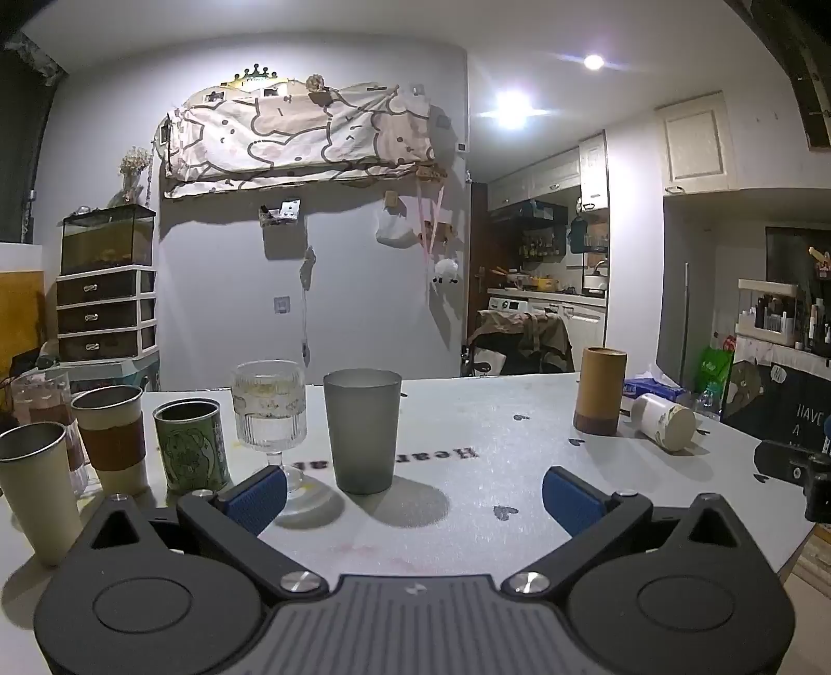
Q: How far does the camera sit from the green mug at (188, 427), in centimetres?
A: 31.6 centimetres
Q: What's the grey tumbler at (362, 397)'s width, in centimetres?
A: 6.4 centimetres
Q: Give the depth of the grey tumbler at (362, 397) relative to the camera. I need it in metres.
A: 0.340 metres
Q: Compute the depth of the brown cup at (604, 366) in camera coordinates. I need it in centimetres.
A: 49.5 centimetres
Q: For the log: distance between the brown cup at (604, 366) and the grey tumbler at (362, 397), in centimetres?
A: 34.8 centimetres
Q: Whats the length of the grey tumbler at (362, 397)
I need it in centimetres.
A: 12.6 centimetres
